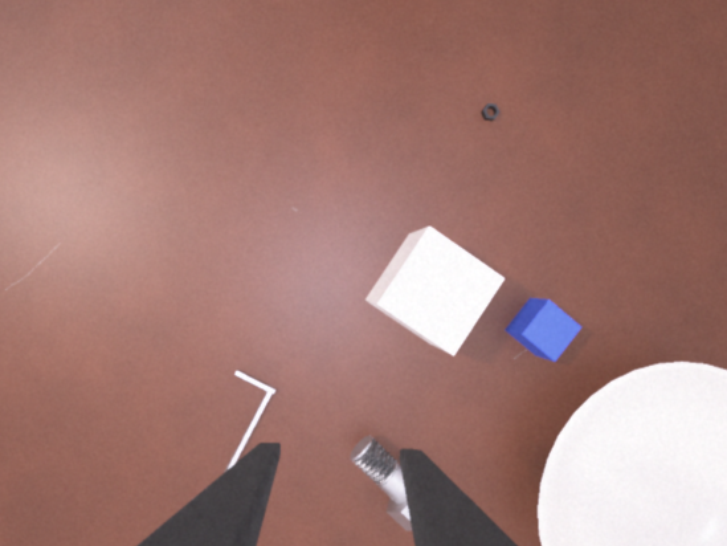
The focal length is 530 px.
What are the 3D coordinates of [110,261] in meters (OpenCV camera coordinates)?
(-0.157, -0.007, 0.318)

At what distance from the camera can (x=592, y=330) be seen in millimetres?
359

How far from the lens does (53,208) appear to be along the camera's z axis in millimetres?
314

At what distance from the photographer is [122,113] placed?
320mm

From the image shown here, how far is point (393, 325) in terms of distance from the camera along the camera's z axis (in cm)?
34.2

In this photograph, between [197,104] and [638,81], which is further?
[638,81]

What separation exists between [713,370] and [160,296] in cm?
34.1

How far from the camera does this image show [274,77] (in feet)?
1.092

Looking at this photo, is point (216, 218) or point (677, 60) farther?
point (677, 60)

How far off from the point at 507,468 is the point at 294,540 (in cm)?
14.8

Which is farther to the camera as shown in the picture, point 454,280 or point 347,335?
point 347,335

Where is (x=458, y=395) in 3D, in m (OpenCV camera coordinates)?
(0.063, 0.081, 0.347)

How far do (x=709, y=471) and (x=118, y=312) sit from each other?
0.404 m

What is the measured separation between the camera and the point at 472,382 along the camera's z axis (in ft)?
1.142

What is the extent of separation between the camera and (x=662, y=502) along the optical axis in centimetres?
36.1

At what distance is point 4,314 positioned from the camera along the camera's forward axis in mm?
310

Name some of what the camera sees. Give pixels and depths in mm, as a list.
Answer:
- bolt (384,476): 315 mm
- block (543,329): 326 mm
- bowl (658,492): 361 mm
- nut (485,113): 345 mm
- hex key (254,418): 325 mm
- cube (435,289): 292 mm

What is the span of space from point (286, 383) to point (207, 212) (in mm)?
119
